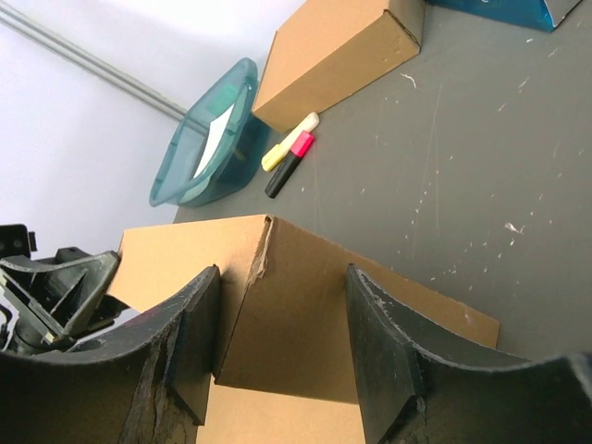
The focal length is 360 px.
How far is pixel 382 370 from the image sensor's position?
95 mm

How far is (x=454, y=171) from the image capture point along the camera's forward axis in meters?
0.299

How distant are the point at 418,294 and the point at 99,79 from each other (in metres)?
0.944

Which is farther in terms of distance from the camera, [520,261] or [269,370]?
[520,261]

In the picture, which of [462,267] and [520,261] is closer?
[520,261]

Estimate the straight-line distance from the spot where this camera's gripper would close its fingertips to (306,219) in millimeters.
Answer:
295

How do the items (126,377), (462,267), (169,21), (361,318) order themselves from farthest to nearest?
(169,21) → (462,267) → (361,318) → (126,377)

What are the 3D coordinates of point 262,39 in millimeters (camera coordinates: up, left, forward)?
(349, 63, 677)

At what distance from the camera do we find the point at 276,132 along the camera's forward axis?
60.7cm

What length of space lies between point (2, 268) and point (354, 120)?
398 mm

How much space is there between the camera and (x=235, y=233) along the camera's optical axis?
0.153m

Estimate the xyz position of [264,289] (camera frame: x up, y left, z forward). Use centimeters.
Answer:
(-2.3, 1.1, 12.8)

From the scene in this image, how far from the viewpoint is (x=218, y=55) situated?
0.742 metres

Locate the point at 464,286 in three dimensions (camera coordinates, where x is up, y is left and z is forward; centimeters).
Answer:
(-4.3, -11.9, 25.5)

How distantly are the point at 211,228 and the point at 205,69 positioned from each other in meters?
0.717

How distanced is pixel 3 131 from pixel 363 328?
2.967 ft

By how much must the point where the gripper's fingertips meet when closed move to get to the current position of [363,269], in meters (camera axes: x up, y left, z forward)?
(0.001, -0.033, 0.010)

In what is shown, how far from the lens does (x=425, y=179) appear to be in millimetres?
320

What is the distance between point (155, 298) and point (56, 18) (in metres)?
0.826

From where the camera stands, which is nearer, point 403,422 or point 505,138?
point 403,422

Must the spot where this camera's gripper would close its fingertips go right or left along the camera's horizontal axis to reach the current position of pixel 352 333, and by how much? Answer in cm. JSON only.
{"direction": "right", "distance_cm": 2.5}

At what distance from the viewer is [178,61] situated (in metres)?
0.785

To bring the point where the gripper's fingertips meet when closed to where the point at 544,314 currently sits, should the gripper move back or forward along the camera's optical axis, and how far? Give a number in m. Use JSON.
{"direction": "forward", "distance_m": 0.061}

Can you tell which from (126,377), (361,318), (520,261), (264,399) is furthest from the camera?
(264,399)

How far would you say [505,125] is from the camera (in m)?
0.279

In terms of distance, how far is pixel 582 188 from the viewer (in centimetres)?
22.0

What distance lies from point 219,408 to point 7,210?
62.6cm
